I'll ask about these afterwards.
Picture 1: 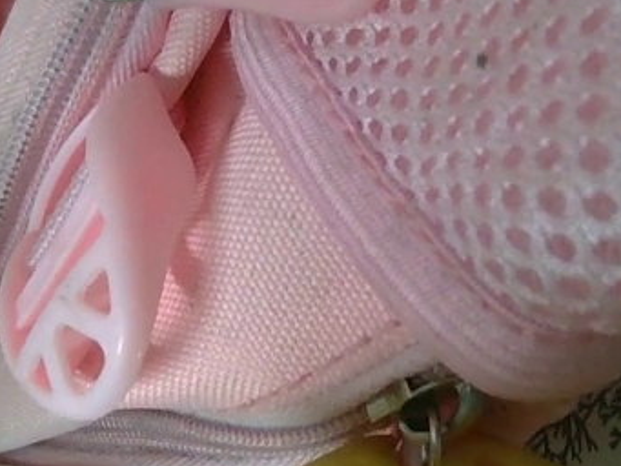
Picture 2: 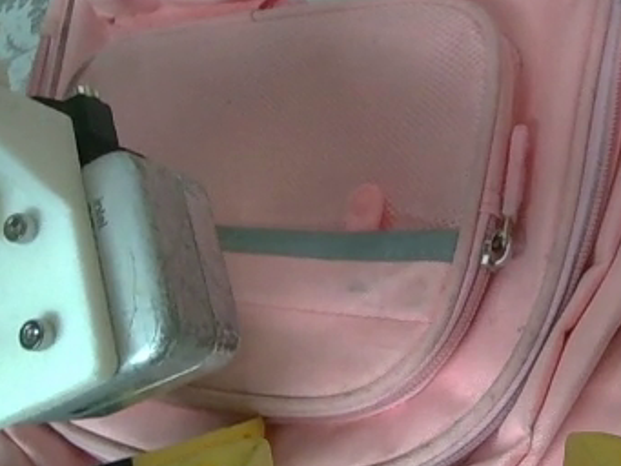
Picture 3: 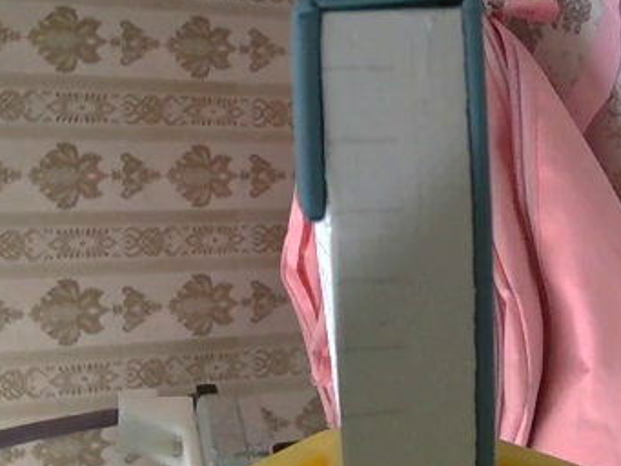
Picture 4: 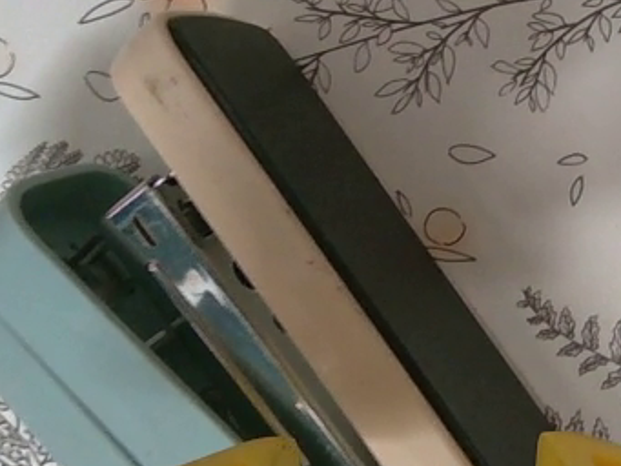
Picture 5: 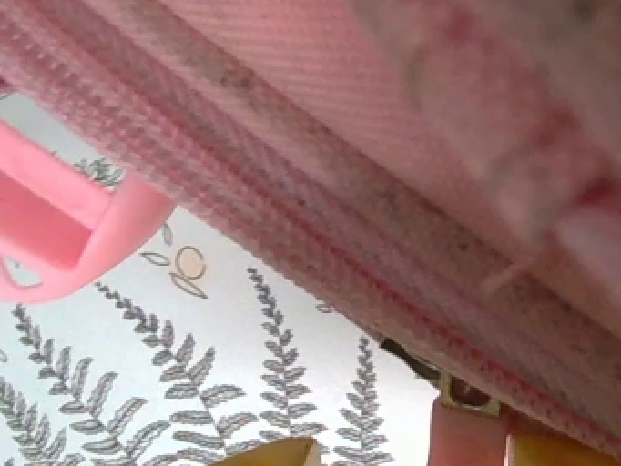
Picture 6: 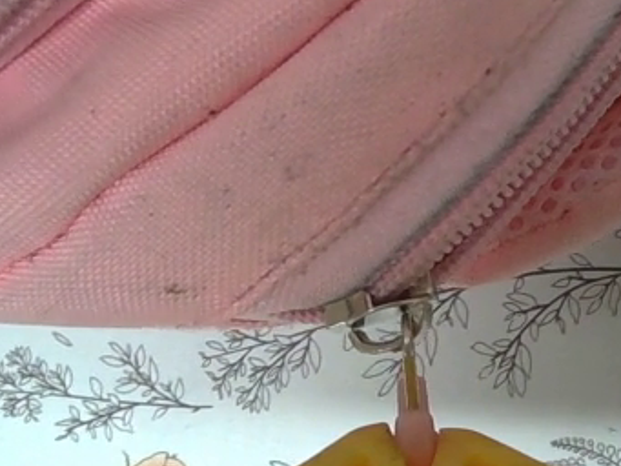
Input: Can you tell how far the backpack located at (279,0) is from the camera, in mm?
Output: 84 millimetres
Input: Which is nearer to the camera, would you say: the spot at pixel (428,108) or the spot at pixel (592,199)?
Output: the spot at pixel (428,108)
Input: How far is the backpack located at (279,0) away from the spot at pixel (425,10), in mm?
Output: 17 millimetres
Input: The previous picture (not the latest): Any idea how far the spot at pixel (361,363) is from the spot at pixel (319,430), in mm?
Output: 18 millimetres
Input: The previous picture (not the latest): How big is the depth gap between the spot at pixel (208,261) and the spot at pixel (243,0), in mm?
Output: 95 millimetres
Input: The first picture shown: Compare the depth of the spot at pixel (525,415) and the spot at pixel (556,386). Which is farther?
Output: the spot at pixel (525,415)
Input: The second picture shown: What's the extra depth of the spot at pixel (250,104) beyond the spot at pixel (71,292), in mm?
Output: 152 millimetres
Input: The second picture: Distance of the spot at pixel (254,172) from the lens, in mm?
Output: 267 millimetres
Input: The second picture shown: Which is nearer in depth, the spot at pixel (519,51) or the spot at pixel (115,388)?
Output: the spot at pixel (115,388)
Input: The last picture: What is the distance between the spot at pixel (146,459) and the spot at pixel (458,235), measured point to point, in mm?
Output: 115 millimetres
